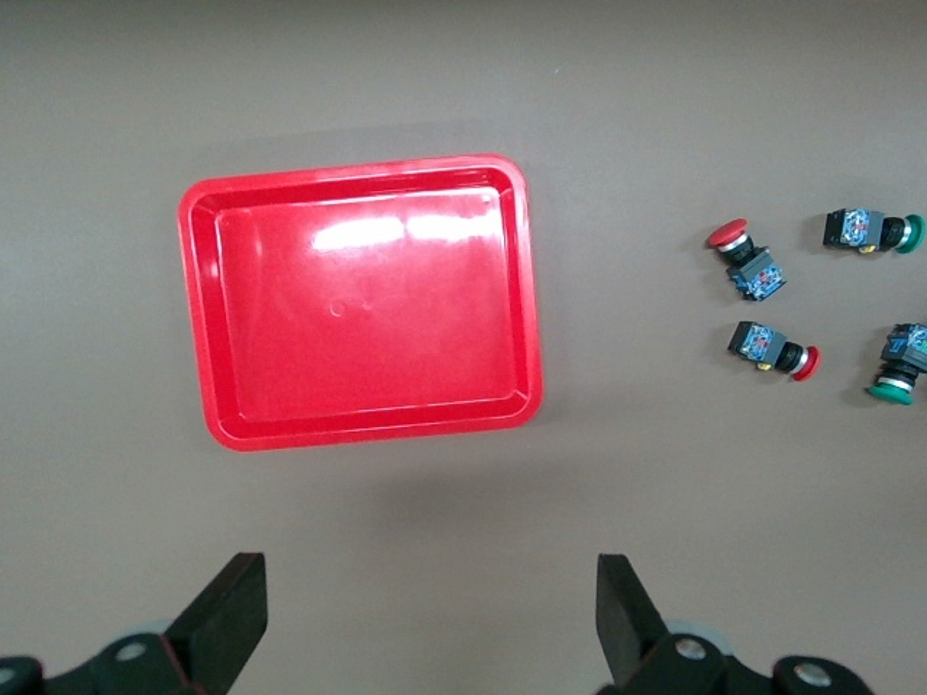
The red tray at (364,319): does the gripper go up or down in its camera picture to point straight at it?
up
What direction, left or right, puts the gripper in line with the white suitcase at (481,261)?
I don't see any white suitcase in this image.
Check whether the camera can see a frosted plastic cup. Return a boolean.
false
